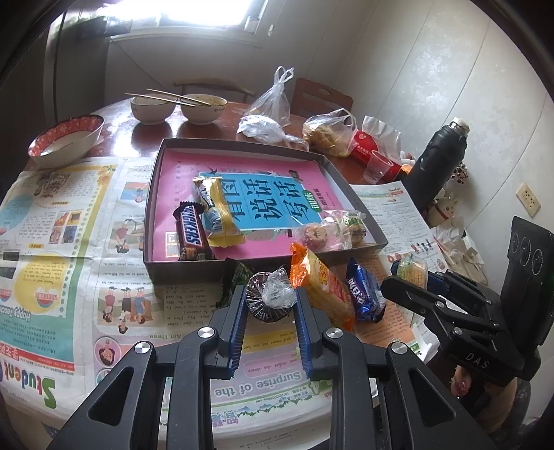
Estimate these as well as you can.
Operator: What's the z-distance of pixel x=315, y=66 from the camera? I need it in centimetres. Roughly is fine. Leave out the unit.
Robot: 107
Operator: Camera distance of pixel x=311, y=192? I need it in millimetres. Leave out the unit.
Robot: 347
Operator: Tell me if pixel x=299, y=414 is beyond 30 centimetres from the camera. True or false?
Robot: false
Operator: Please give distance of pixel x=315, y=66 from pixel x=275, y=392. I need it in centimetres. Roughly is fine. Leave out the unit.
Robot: 159
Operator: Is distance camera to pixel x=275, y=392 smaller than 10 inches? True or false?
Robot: true
